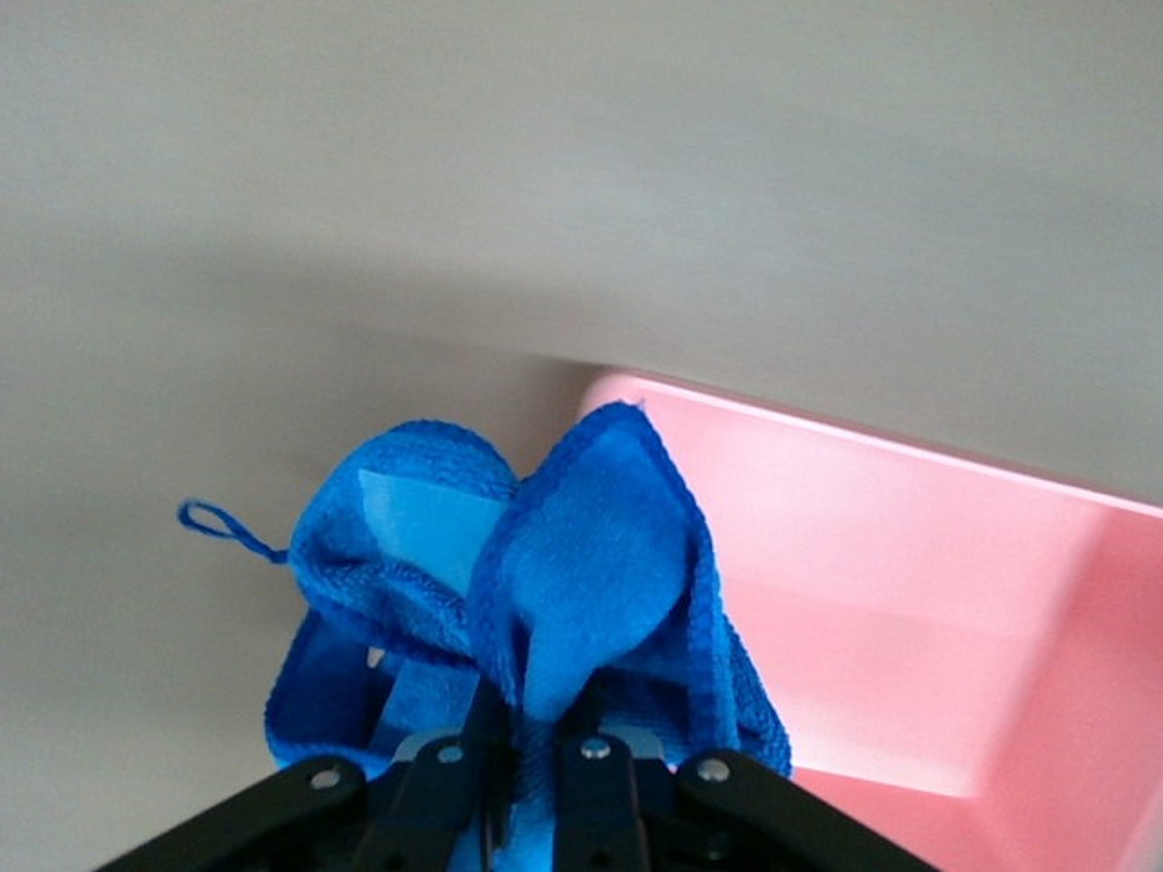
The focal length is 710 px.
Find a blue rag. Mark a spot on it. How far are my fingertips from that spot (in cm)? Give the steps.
Where the fingertips would meet: pixel (539, 694), depth ≈ 16.4 cm
Blue rag: pixel (555, 582), depth ≈ 13.8 cm
Forward = object depth − fingertip depth = 13.8 − 16.4 = -2.6 cm
Right of the fingertips ≈ 0.5 cm
Down from the fingertips ≈ -3.2 cm
Distance = √(forward² + right² + down²) = √((-2.6)² + 0.5² + (-3.2)²) = 4.2 cm
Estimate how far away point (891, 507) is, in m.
0.397
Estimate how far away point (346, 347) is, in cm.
37.0
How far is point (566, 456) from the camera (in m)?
0.145
